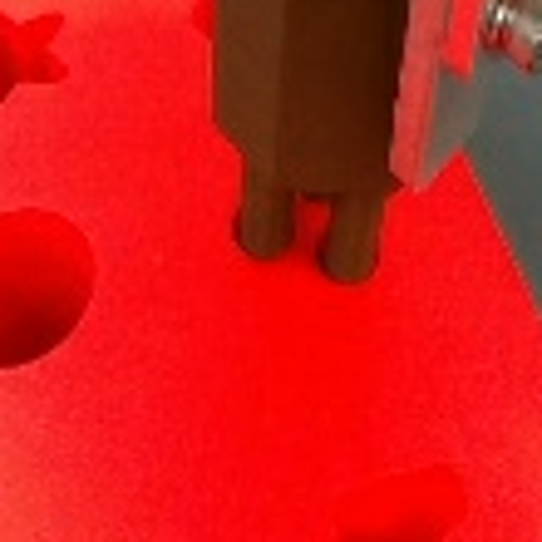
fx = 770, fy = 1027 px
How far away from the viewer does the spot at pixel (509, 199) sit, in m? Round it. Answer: About 0.26 m
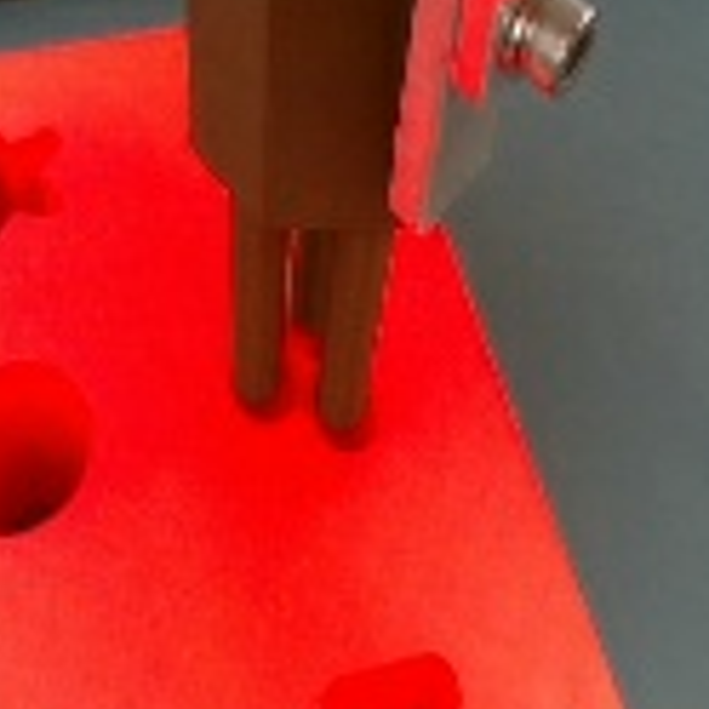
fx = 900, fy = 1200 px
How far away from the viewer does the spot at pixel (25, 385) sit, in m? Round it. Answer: About 0.21 m
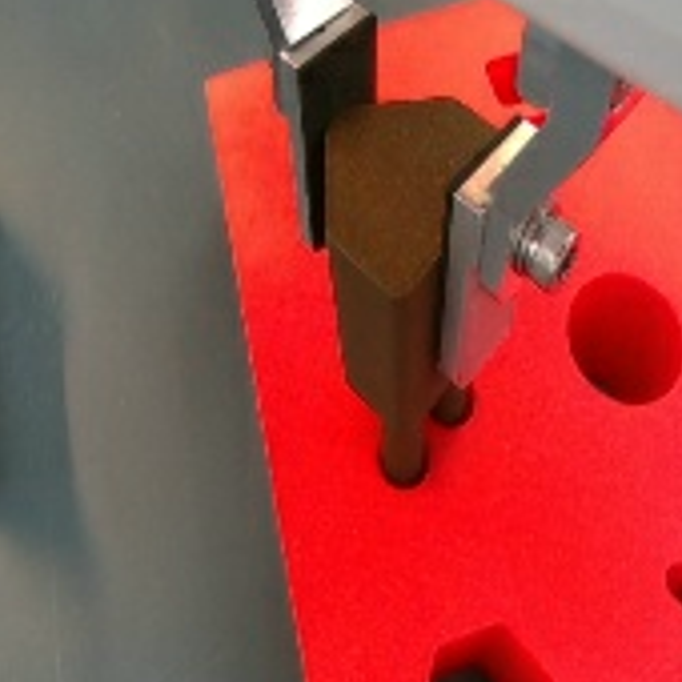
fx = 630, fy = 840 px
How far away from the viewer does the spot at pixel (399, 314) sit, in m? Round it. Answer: About 0.12 m
